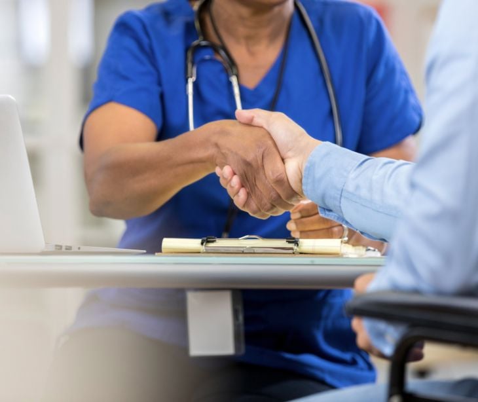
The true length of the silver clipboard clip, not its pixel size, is 0.10 m.
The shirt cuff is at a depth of 1.33 m.
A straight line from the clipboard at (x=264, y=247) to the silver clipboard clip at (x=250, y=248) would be 0.02 m long.
